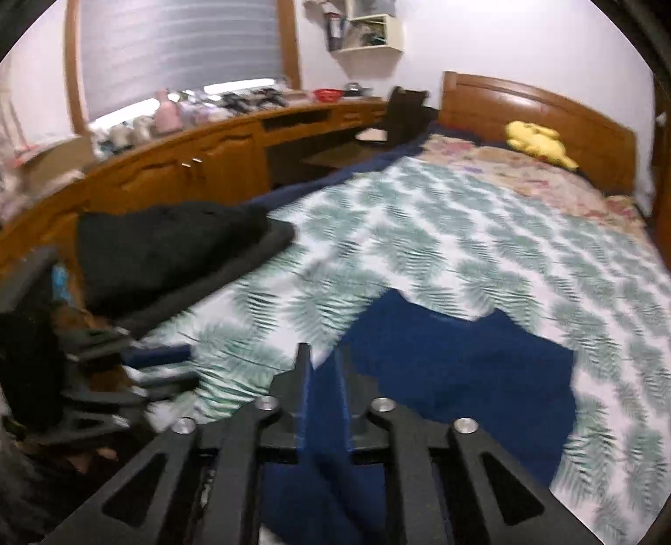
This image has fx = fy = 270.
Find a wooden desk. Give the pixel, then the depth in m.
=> <198, 158>, 0.932 m
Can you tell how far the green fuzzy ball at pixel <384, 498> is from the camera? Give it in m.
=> No green fuzzy ball visible
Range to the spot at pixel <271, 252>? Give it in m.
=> 0.483 m
